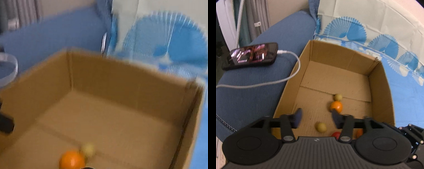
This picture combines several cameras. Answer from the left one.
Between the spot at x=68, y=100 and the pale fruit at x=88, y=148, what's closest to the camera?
pale fruit at x=88, y=148
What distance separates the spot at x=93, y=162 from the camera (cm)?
31.6
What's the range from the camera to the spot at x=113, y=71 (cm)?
41.1
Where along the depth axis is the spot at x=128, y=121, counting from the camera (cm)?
39.8
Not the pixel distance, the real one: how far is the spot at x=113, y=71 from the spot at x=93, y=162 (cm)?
17.9
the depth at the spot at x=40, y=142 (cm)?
34.9
